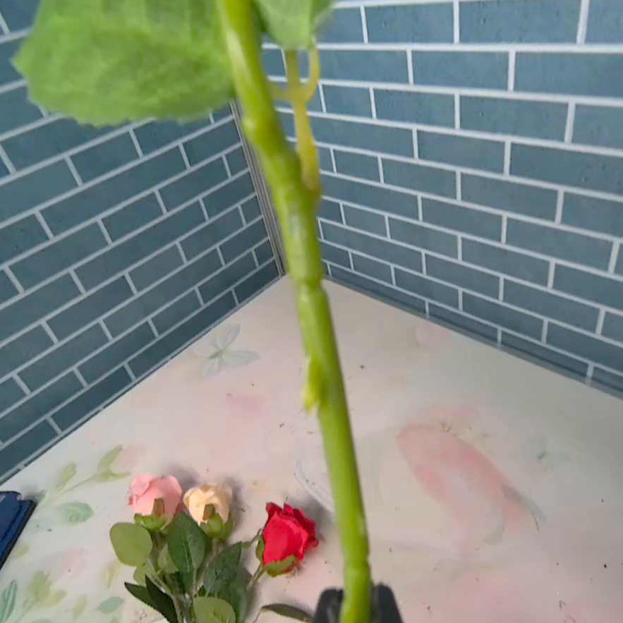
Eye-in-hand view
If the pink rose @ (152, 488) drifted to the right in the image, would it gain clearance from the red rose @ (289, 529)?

no

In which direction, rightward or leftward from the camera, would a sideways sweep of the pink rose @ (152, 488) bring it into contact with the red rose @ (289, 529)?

rightward

